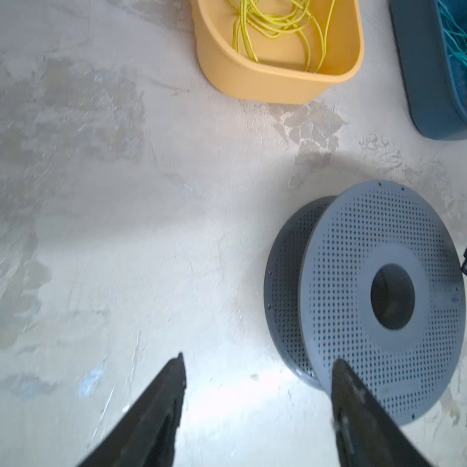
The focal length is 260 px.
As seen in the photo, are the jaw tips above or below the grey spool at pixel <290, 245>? Below.
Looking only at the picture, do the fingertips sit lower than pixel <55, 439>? No.
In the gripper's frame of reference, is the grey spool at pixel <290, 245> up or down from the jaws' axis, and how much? Down by 5.2 cm.
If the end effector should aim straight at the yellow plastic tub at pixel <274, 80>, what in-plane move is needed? Right by 1.7 cm and up by 9.1 cm.
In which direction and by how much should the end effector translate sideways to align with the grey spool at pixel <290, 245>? Right by 3.6 cm.
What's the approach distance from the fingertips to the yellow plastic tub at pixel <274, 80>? 19.1 cm.
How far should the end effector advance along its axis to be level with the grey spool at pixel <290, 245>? 17.4 cm.
